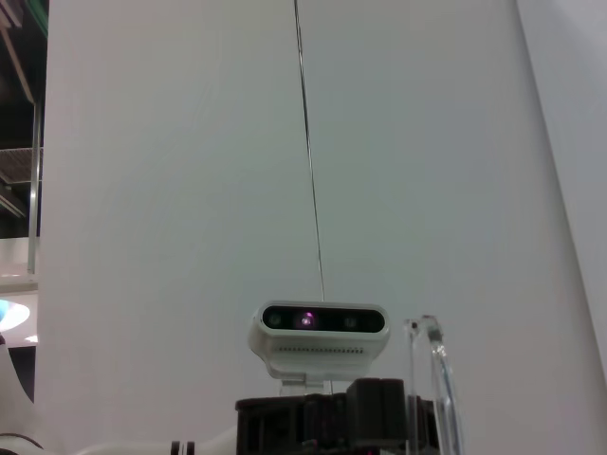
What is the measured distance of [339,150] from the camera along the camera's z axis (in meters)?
0.88

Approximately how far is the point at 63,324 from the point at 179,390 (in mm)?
189

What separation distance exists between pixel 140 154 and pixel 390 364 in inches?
19.03

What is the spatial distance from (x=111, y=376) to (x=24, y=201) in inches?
177.31

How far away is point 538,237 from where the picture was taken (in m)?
0.85

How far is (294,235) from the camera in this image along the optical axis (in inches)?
33.47

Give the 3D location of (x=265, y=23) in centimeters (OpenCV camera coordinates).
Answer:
(-7.1, -32.9, 92.2)

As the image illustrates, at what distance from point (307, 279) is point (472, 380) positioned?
267 mm

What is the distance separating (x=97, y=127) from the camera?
889mm

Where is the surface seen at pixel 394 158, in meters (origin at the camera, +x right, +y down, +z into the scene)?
(0.129, -0.108, 0.879)

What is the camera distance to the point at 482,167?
2.881 ft

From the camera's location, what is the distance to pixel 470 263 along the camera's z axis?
841 millimetres

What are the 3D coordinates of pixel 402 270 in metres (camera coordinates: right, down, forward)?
(0.135, 0.061, 0.837)

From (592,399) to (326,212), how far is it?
0.45 m

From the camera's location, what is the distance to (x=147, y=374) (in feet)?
2.61

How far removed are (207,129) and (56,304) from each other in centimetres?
33.6

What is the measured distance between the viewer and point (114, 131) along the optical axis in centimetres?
88.8

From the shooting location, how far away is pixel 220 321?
81.7 cm
